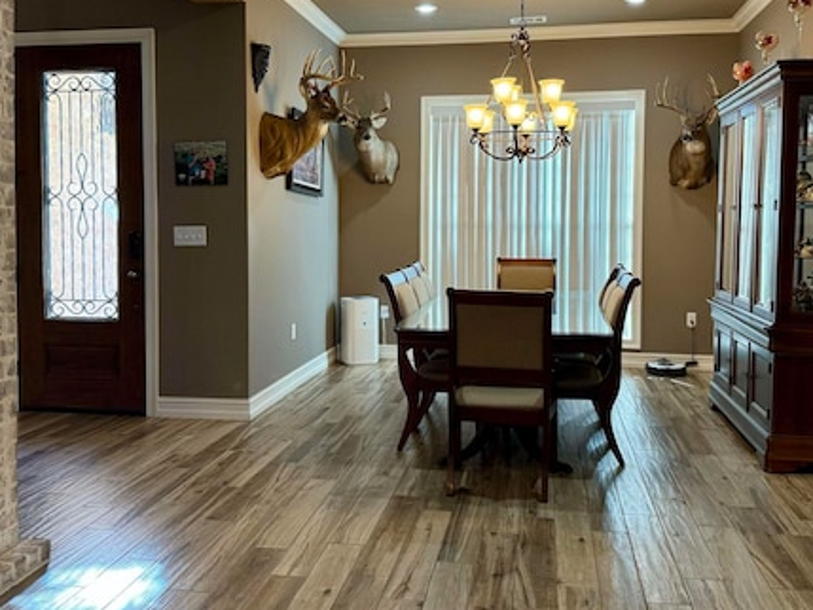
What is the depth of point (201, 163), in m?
4.848
